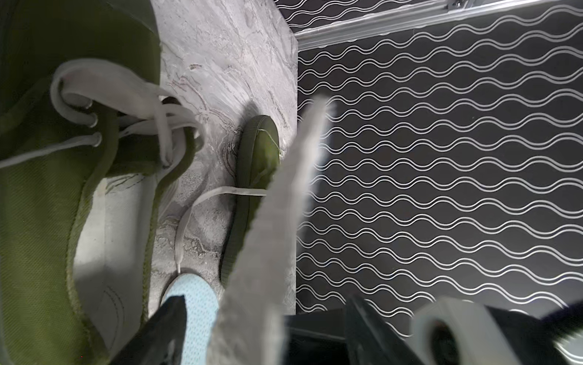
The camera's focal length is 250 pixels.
I want to know how far the spot at (x=536, y=250) is from the camera. Measure in centimetres. 55.7
The spot at (x=306, y=298) — depth? Measure in centimetres. 71.1
Are the camera and the shoe at (x=43, y=209) separated by more than 9.4 cm? Yes or no? yes
